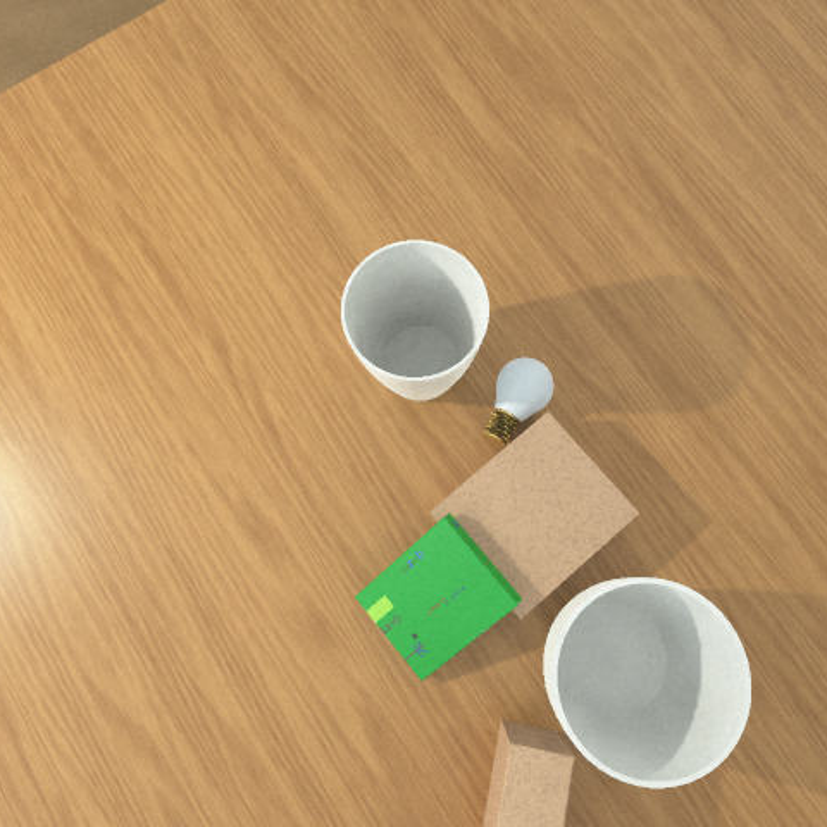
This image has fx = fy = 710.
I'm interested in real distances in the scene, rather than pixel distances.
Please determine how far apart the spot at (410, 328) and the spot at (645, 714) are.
256 mm

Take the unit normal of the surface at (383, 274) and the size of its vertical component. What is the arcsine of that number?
5°

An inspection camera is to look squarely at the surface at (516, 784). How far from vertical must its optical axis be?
0°

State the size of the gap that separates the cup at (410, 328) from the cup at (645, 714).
123 mm

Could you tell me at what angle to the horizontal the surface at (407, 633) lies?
28°

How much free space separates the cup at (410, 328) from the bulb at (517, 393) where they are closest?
21 mm

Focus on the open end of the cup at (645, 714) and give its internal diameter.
86 mm

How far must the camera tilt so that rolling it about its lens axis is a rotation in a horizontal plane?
12°

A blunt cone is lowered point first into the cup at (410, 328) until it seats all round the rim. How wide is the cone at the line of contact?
68 mm

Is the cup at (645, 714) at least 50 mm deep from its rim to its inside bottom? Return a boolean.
true

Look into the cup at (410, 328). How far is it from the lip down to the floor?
90 mm

